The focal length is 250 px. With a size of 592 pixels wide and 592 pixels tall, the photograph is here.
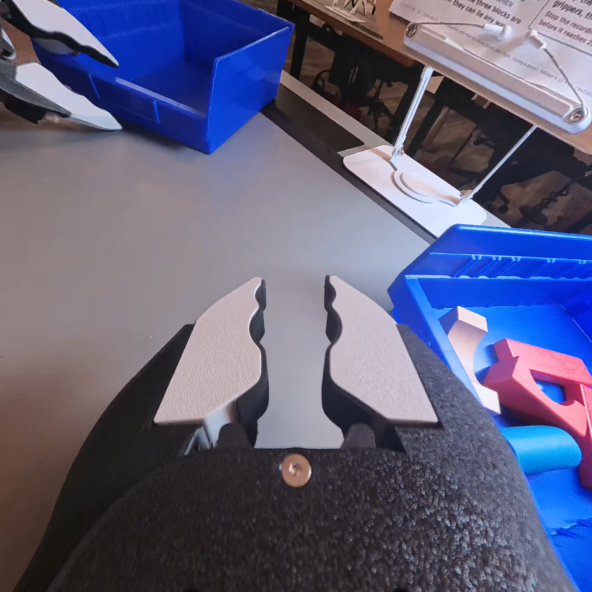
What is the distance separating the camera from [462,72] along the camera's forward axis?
0.267m

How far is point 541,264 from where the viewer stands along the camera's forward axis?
240 mm

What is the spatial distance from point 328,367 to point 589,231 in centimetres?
236.8

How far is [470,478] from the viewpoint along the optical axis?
52 millimetres

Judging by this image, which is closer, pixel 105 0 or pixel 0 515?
pixel 0 515

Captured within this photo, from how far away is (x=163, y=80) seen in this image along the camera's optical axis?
0.412m

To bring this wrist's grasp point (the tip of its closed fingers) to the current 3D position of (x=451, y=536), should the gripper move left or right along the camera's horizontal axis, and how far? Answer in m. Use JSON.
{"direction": "right", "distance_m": 0.026}

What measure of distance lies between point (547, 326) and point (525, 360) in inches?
4.08

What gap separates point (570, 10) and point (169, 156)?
420mm

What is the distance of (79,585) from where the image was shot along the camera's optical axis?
0.121ft

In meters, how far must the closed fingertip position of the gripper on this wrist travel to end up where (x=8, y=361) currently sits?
0.189

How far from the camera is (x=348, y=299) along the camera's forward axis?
10.8 cm

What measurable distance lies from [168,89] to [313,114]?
10.01 inches

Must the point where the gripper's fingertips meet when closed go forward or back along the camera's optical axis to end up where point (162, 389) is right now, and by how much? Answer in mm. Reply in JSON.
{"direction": "back", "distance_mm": 74}

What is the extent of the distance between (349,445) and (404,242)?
0.317m

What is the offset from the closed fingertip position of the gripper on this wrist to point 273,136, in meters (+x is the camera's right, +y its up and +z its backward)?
(-0.036, 0.247, -0.254)

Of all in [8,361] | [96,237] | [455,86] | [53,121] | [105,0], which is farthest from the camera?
[455,86]

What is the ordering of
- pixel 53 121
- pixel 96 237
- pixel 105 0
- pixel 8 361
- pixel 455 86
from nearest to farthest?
pixel 8 361, pixel 96 237, pixel 53 121, pixel 105 0, pixel 455 86

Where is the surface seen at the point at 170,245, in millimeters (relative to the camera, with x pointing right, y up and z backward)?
(-119, 48, -236)

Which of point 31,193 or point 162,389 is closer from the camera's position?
point 162,389

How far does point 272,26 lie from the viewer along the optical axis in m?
0.412

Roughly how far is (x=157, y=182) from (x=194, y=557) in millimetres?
324

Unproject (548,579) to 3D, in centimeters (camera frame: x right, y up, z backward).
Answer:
(4.1, -4.6, -4.0)

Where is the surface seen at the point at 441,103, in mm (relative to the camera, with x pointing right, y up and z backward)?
(781, 1038, -1337)

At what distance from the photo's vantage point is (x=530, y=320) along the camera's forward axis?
29.7 centimetres

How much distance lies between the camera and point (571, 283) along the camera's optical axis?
0.280 m

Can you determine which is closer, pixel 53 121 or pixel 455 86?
pixel 53 121
